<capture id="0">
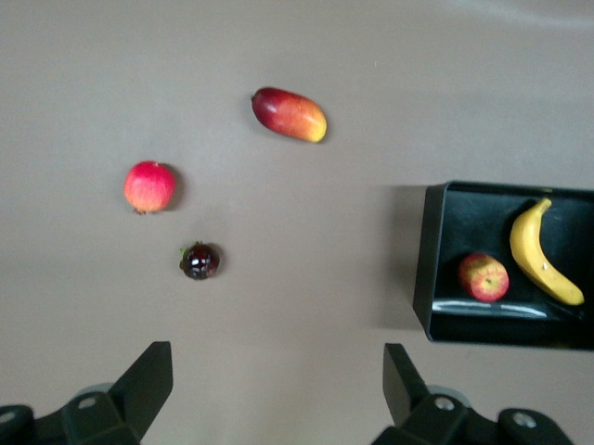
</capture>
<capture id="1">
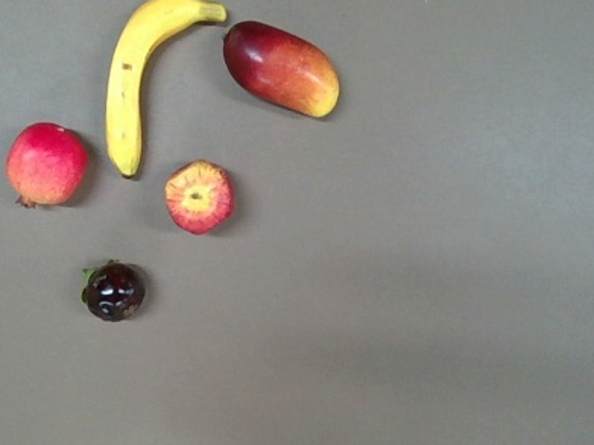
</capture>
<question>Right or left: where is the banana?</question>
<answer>left</answer>
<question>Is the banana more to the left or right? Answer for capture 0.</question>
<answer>right</answer>
